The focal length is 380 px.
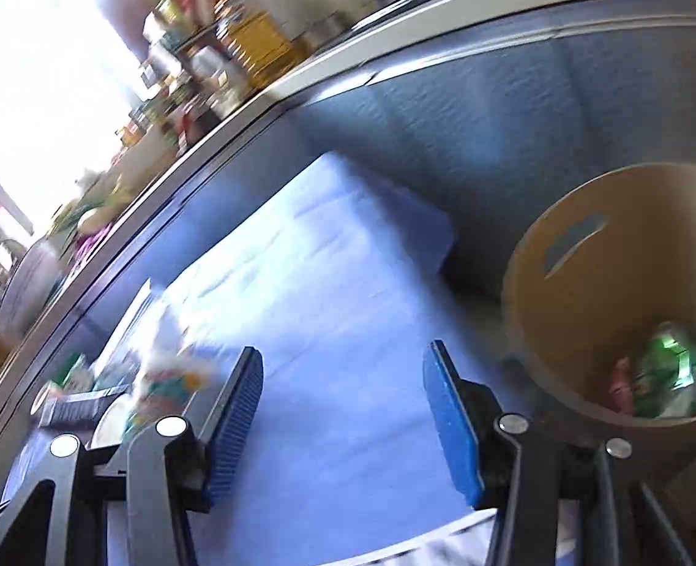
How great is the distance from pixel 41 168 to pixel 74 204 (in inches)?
10.81

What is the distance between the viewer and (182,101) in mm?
1089

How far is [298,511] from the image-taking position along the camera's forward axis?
18.4cm

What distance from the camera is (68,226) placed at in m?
1.07

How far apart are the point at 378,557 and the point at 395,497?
33mm

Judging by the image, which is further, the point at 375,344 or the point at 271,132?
the point at 271,132

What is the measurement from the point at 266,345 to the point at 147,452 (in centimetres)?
21.9

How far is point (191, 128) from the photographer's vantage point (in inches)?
44.91

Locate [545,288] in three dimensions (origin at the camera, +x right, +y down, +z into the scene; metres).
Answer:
(0.155, 0.006, 0.266)

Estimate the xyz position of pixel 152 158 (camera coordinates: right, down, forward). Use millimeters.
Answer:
(-722, -452, 1197)

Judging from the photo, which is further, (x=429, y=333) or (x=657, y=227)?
(x=657, y=227)

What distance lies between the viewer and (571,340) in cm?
30.1

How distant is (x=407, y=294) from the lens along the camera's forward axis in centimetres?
23.0

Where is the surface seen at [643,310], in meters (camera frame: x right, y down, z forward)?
(0.296, 0.033, 0.290)

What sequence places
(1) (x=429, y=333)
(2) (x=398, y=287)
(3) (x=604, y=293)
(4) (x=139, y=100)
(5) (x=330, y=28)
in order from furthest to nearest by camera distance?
(4) (x=139, y=100), (5) (x=330, y=28), (3) (x=604, y=293), (2) (x=398, y=287), (1) (x=429, y=333)

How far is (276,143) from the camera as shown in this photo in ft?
3.09

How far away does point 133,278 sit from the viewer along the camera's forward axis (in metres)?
0.82

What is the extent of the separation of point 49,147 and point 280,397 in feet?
5.07

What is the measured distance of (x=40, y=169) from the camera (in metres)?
1.08

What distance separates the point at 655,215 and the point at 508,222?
436mm

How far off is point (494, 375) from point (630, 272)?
22.0 cm

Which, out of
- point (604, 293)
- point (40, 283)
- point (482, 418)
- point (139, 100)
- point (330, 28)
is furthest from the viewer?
point (139, 100)

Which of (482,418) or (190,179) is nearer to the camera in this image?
(482,418)
